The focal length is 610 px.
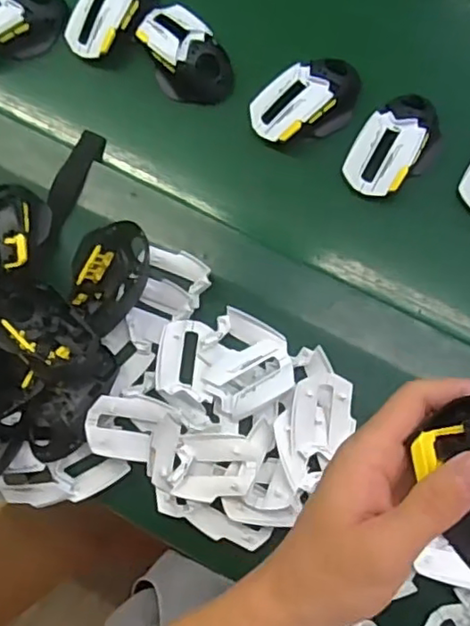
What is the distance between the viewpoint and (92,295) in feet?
2.036

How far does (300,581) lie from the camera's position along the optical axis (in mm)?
258

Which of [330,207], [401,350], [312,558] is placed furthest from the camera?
[330,207]

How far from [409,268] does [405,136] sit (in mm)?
126

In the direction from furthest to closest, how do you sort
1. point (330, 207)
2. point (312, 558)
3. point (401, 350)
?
1. point (330, 207)
2. point (401, 350)
3. point (312, 558)

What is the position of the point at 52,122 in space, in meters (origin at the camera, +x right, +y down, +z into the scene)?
(-0.195, -0.203, 0.680)

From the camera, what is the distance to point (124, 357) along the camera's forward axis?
23.96 inches

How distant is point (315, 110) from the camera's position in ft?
2.017

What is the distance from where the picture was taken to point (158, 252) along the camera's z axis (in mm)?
617

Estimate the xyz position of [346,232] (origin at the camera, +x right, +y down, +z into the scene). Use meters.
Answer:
(0.112, -0.081, 0.619)

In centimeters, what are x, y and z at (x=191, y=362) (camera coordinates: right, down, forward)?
(-4.3, 4.8, 60.0)

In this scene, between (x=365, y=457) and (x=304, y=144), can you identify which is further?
(x=304, y=144)

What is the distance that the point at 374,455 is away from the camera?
267mm

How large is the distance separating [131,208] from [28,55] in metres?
0.214

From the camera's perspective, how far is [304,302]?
596mm

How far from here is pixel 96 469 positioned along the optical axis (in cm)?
59.0

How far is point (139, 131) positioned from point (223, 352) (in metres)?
0.262

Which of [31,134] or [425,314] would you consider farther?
[31,134]

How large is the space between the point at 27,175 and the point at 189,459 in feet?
1.139

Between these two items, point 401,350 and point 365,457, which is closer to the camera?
point 365,457

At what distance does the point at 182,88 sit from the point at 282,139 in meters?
0.120

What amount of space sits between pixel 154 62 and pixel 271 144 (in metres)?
0.155

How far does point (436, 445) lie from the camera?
26.9 cm
